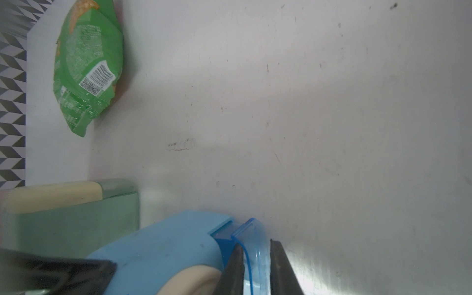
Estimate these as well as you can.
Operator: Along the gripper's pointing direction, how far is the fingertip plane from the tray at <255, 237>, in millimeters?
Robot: 13
